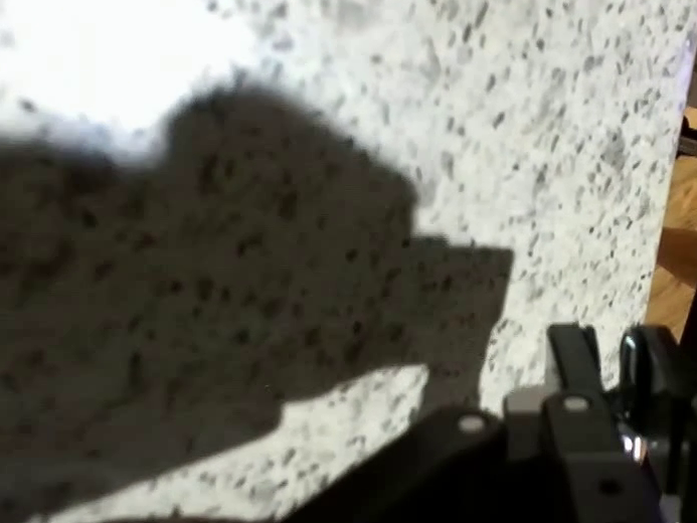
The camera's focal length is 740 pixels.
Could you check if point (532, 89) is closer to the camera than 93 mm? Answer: no
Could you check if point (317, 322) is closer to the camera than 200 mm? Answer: yes
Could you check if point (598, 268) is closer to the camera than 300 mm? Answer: yes
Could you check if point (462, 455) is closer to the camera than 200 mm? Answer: yes
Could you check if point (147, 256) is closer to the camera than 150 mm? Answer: yes
